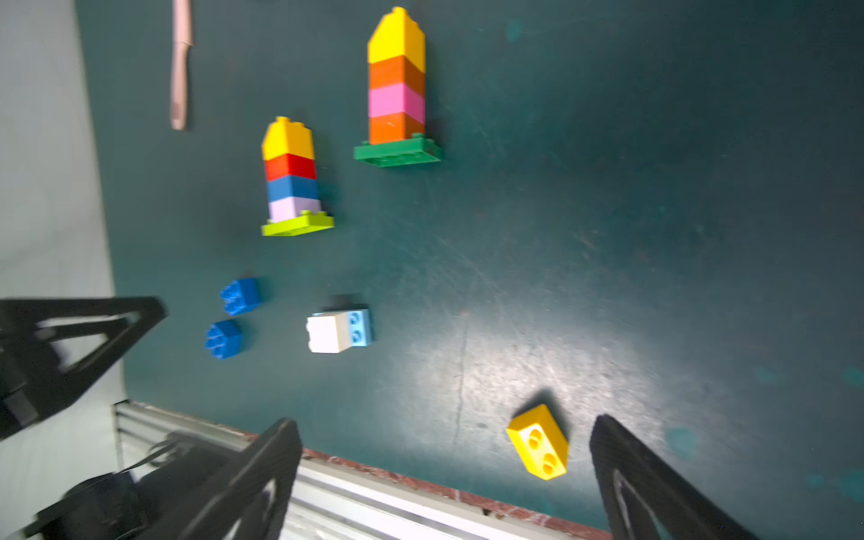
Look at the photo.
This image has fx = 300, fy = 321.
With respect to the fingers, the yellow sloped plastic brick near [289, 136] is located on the left.
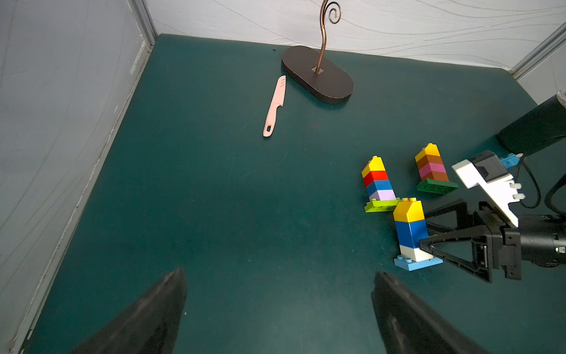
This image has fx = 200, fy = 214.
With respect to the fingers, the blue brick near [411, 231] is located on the right.
